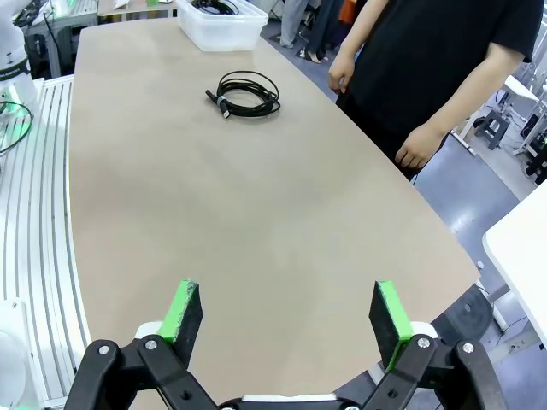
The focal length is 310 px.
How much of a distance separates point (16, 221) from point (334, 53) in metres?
3.845

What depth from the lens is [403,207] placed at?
21.24 inches

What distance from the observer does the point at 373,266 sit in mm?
439

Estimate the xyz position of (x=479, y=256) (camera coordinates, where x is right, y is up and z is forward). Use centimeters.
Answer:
(143.6, -31.4, 182.0)

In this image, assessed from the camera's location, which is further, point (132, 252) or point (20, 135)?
point (20, 135)

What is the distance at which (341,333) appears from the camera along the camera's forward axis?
0.362 m

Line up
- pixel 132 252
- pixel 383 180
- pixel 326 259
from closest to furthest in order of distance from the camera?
pixel 132 252
pixel 326 259
pixel 383 180

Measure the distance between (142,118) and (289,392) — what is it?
52.0 cm

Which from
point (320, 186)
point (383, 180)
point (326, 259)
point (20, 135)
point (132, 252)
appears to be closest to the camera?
point (132, 252)

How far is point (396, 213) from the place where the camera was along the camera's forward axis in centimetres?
52.6

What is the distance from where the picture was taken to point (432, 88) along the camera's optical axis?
2.304 feet

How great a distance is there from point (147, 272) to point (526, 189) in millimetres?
3781

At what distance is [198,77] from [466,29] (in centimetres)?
67.4

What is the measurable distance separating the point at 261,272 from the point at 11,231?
529 mm

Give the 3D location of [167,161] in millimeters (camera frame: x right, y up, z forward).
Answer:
(-175, 83, 480)

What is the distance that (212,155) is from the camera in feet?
1.672

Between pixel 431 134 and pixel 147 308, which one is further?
pixel 431 134

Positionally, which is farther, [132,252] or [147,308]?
[132,252]

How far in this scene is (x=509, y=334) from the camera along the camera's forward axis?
1402mm

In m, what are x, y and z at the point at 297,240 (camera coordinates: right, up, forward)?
(0.032, -0.041, 0.439)

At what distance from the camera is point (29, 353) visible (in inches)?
13.58

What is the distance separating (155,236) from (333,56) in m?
3.729

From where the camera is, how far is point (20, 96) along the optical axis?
2.147 ft
